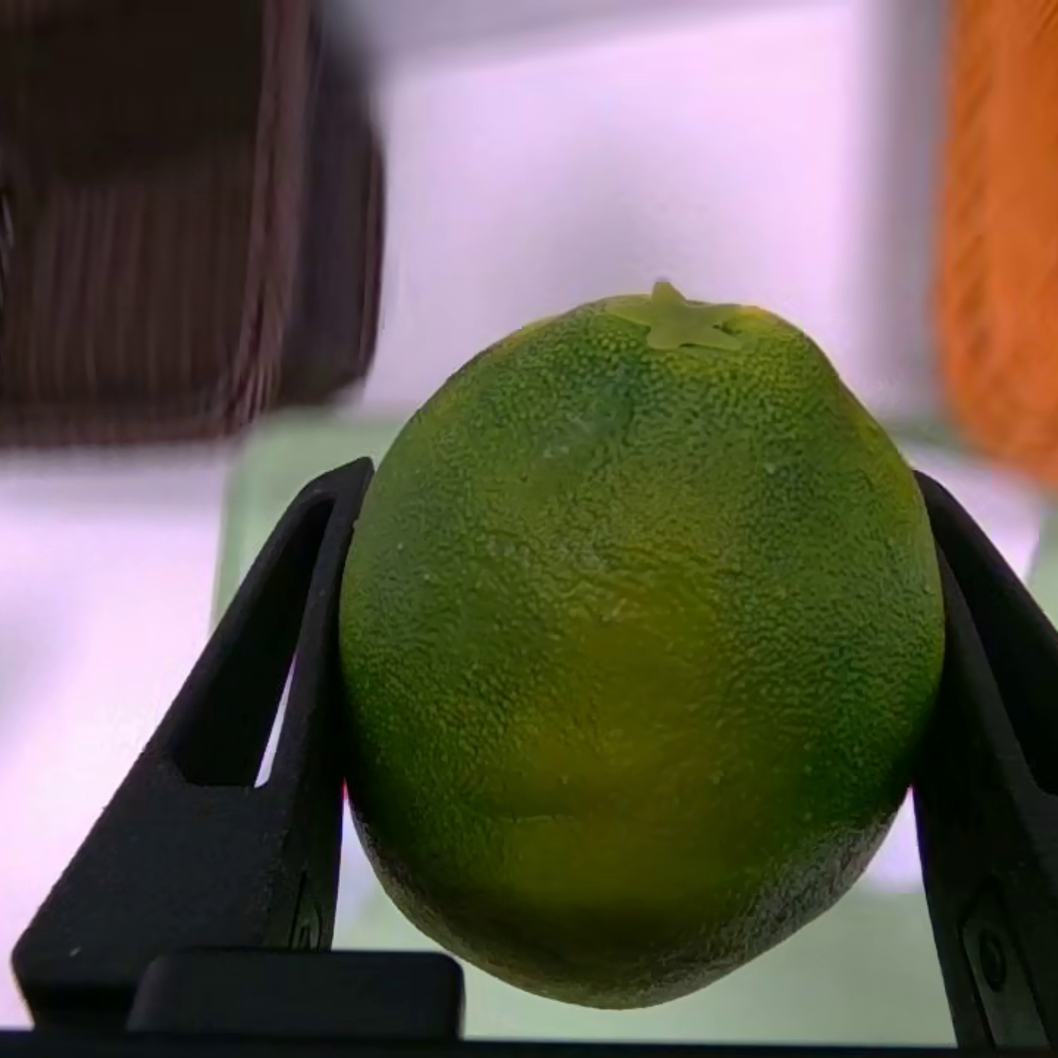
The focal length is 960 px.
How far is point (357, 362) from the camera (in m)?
0.409
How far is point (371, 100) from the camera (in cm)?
43.3
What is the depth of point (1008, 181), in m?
0.256
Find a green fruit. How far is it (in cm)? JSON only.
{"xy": [642, 622], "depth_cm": 8.1}
